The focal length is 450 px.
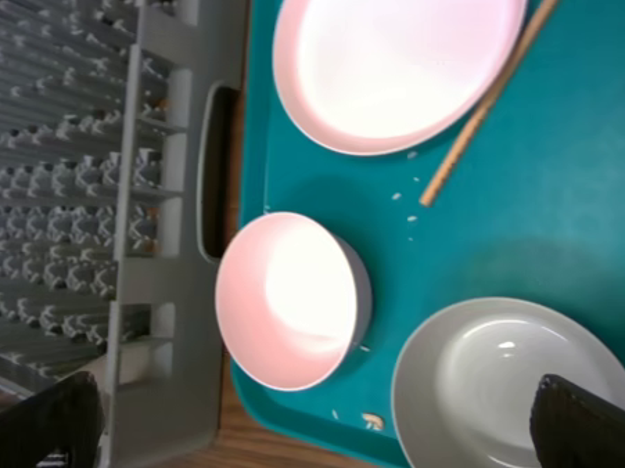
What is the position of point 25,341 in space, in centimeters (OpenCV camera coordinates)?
(-30.1, 11.3, 47.0)

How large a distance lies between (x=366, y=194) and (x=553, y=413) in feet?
0.815

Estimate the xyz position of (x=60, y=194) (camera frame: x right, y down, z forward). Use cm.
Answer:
(-29.0, -4.6, 51.6)

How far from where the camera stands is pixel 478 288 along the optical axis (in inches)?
10.96

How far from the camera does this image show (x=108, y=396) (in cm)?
31.9

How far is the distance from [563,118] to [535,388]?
0.157m

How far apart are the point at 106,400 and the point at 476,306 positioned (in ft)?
0.855

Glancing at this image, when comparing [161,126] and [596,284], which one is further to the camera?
[161,126]

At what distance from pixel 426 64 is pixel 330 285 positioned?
17.0 centimetres

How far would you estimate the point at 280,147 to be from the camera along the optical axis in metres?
0.375

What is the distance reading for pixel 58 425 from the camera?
8.0cm

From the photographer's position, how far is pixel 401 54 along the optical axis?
316 millimetres

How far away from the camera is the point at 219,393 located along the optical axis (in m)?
0.398

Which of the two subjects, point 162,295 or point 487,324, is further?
point 162,295

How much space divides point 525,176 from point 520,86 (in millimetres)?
56

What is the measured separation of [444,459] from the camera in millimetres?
258

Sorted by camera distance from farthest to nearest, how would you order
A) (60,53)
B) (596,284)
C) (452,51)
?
(60,53) > (452,51) > (596,284)

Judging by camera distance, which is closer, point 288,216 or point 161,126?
point 288,216

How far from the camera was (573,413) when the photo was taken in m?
0.080

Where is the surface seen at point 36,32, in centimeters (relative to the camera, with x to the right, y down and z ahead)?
(-26.9, -19.7, 43.6)

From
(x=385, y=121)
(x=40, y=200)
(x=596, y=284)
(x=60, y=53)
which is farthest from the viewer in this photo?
(x=40, y=200)

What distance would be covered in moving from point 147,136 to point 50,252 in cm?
27.3

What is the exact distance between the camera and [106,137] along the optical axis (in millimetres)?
472
